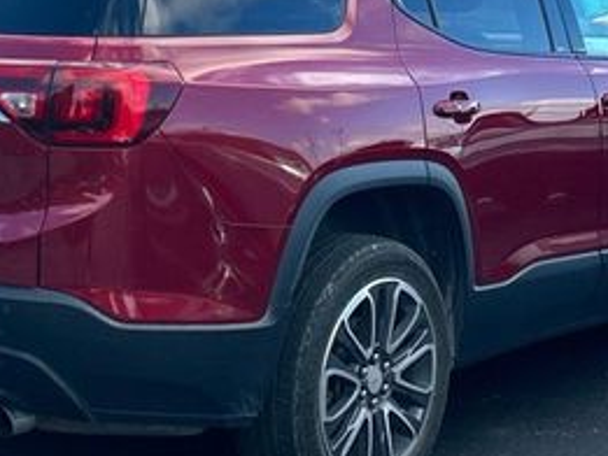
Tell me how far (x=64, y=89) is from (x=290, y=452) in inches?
48.3

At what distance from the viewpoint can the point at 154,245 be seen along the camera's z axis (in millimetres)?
4002

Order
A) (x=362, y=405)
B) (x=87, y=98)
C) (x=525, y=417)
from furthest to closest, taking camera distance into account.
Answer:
(x=525, y=417) > (x=362, y=405) > (x=87, y=98)

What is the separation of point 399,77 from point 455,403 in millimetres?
1735

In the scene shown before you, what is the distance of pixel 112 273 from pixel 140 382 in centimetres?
31

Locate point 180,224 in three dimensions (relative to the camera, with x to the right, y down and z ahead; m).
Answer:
(-0.32, -0.01, 4.03)

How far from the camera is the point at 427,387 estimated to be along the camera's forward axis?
4.87 metres

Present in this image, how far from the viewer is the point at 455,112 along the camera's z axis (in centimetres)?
483

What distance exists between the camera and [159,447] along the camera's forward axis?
5.33m

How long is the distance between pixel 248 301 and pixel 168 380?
0.98 ft

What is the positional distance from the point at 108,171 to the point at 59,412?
661 mm

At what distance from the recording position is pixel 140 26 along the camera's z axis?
13.2 ft

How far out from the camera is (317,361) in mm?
4407

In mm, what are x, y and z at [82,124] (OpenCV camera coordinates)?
(-553, -259, 3910)

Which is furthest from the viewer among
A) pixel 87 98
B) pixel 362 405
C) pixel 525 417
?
pixel 525 417

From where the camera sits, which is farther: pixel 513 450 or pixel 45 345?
pixel 513 450

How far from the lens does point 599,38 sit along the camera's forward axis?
5729 mm

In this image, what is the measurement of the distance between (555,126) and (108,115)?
193 cm

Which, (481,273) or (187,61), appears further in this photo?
(481,273)

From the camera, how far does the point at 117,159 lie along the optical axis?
392 cm

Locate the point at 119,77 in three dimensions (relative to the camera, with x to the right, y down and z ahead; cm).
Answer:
(-46, -38, 393)

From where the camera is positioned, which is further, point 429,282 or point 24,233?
point 429,282

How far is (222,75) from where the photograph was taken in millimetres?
4130
